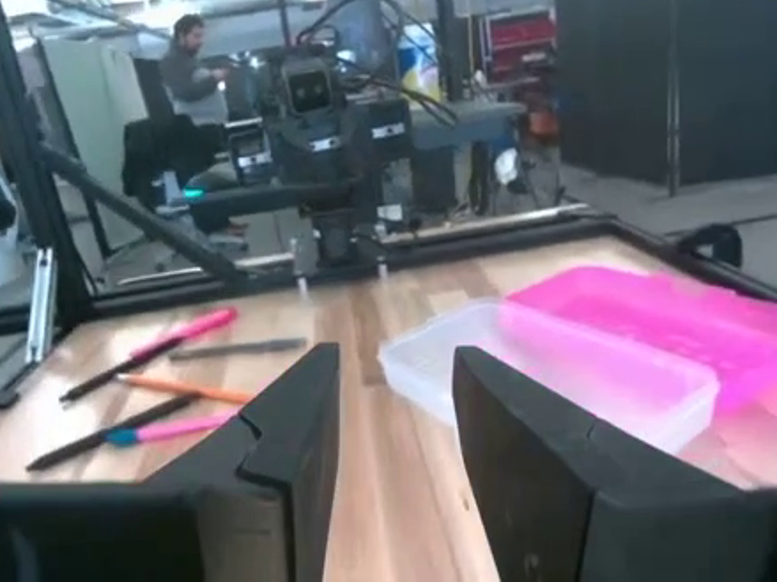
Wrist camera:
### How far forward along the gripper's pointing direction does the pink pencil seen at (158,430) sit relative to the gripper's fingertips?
11.7 in

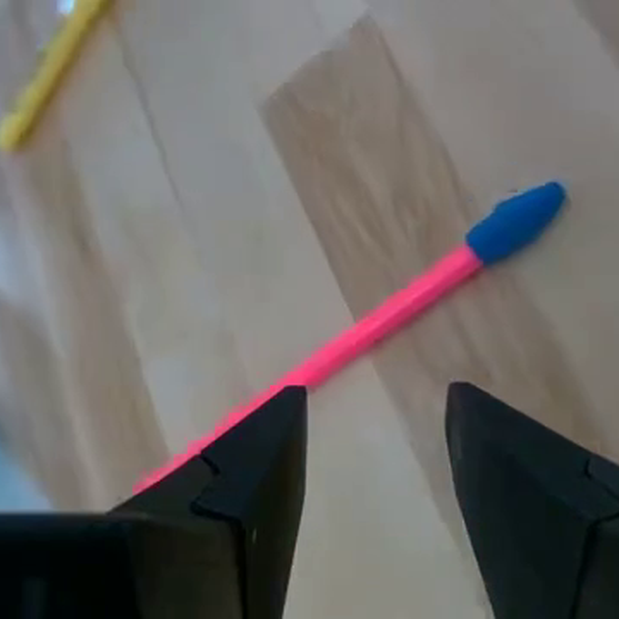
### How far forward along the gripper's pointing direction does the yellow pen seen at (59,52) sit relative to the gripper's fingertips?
6.3 in

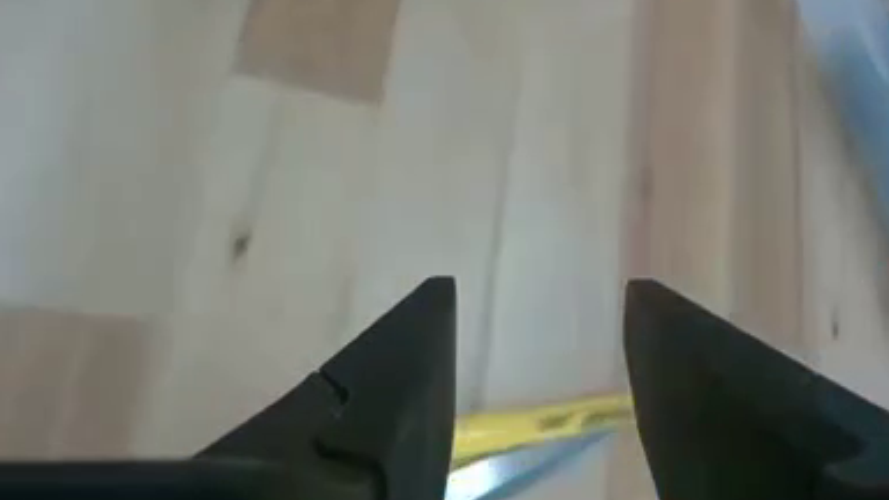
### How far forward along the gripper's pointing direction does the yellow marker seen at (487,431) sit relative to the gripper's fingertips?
3.2 in

